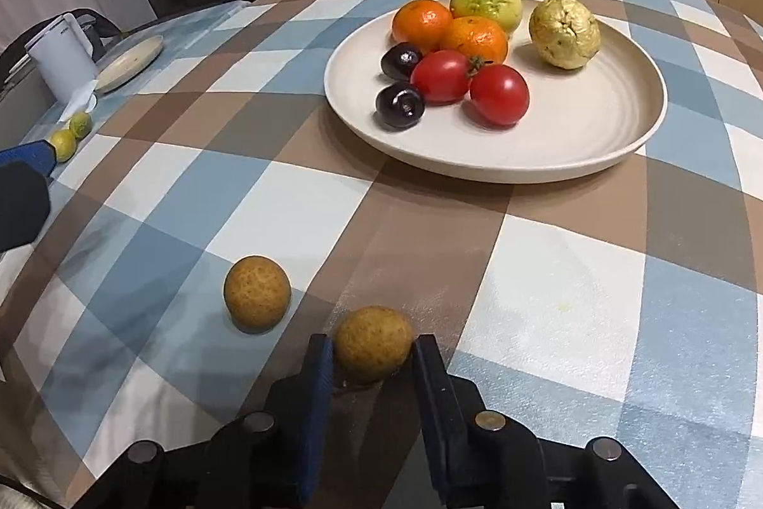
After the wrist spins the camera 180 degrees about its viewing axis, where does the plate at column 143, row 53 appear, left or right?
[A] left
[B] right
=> B
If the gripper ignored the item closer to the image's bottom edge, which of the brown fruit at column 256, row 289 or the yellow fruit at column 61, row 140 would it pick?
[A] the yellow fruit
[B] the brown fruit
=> A
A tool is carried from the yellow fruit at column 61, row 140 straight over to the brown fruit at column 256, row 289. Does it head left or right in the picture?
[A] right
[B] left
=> A
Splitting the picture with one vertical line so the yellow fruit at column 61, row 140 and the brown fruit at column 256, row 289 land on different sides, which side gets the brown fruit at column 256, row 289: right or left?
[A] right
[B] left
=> A
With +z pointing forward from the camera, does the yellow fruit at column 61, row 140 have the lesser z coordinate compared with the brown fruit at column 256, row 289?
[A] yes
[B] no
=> B
